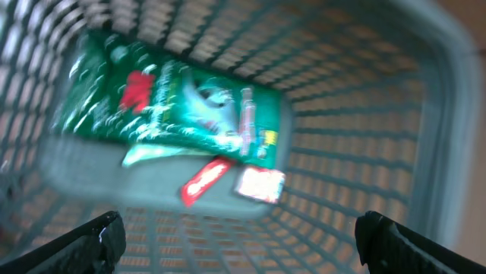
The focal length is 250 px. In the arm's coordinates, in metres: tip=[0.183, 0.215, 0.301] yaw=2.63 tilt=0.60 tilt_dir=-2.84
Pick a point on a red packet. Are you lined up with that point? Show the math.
Red packet: at (215, 170)
Where the gripper would land if lowered straight down: (159, 155)
Error right in the image ≈ 0.088 m
Error up in the image ≈ -0.028 m
Image right, in the arm's axes = (cos(yaw), sin(yaw)) = (cos(2.63), sin(2.63)) = (-0.872, 0.490)
Image up, in the arm's axes = (-sin(yaw), cos(yaw)) = (-0.490, -0.872)
Move = error right · image right + error up · image up = 0.088 · (-0.872, 0.490) + (-0.028) · (-0.490, -0.872) = (-0.063, 0.068) m
Target = tip + move = (0.183, 0.215) + (-0.063, 0.068) = (0.120, 0.283) m
Distance to move = √((-0.063)² + 0.068²) = 0.093 m
Lined up (within 0.02 m)? 0.093 ≥ 0.02, so no
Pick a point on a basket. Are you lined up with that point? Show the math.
Basket: at (363, 61)
Where the gripper would land if lowered straight down: (159, 155)
Error right in the image ≈ 0.206 m
Error up in the image ≈ 0.118 m
Image right, in the arm's axes = (cos(yaw), sin(yaw)) = (cos(2.63), sin(2.63)) = (-0.872, 0.490)
Image up, in the arm's axes = (-sin(yaw), cos(yaw)) = (-0.490, -0.872)
Move = error right · image right + error up · image up = 0.206 · (-0.872, 0.490) + 0.118 · (-0.490, -0.872) = (-0.237, -0.002) m
Target = tip + move = (0.183, 0.215) + (-0.237, -0.002) = (-0.054, 0.213) m
Distance to move = √((-0.237)² + (-0.002)²) = 0.237 m
Lined up (within 0.02 m)? 0.237 ≥ 0.02, so no
